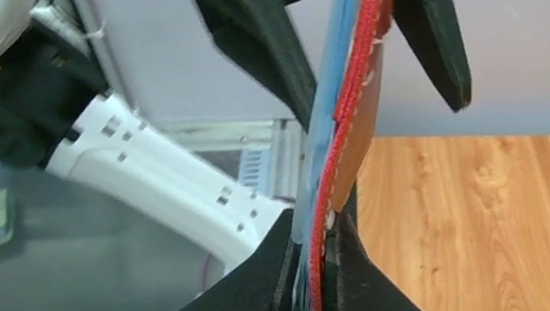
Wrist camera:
Question: Am I right that pixel <354, 20> is closer to the camera than pixel <167, 236>, or not? Write 1 for yes and 0 for no.
Answer: 1

Question: Pixel <160, 218> to pixel <222, 106>, how far? Report lengths in m. No need to be exact. Digits only.
Answer: 0.36

Question: I'd like the distance from the camera to pixel <356, 300>. Report lengths in m. No need to be exact. Digits only.
Answer: 0.09

Question: How far is pixel <222, 106> from me, looking through this camera? Report lengths in m. No need to be exact. Digits only.
Answer: 0.80

Question: Now find how far pixel <52, 253> is from pixel <167, 236>. Report lengths in m. No need to be exact. Digits only.
Answer: 0.13

